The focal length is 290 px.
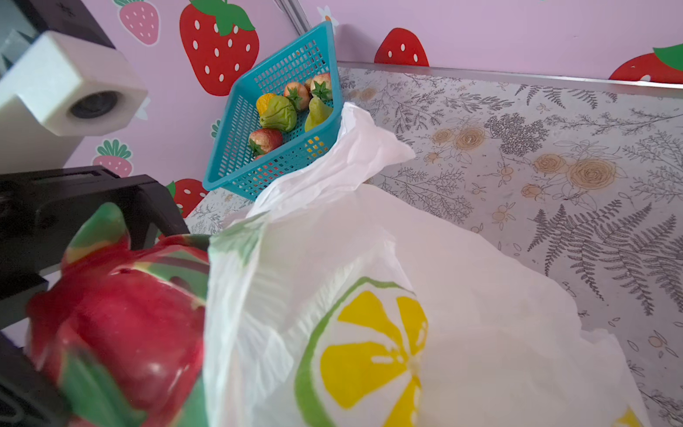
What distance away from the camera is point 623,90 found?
341mm

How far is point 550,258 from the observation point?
280 mm

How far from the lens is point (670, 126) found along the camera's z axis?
0.949 ft

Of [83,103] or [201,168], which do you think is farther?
[201,168]

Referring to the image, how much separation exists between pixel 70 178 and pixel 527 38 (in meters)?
0.52

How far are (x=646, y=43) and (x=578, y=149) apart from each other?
134 mm

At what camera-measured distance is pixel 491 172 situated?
14.27 inches

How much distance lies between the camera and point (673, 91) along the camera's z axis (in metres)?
0.32

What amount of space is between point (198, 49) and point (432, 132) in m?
0.55

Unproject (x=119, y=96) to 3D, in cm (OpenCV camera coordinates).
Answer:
(-9.5, -4.7, 12.9)

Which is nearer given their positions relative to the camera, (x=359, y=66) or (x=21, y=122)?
(x=21, y=122)

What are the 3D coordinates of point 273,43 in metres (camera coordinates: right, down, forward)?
(-0.168, -0.397, 0.748)

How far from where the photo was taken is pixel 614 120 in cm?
32.1

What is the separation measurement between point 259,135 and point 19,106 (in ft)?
1.62

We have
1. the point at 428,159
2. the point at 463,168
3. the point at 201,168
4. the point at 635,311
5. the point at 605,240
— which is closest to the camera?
the point at 635,311

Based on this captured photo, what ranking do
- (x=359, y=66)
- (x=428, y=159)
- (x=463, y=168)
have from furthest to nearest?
(x=359, y=66) > (x=428, y=159) > (x=463, y=168)

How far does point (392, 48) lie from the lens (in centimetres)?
61.2

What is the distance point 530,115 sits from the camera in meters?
0.38

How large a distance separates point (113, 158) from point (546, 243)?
30.62 inches

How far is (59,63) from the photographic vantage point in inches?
4.36

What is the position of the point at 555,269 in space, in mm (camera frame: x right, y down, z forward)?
(205, 50, 273)

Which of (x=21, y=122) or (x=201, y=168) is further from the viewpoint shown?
(x=201, y=168)

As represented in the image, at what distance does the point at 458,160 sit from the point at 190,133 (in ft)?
1.99
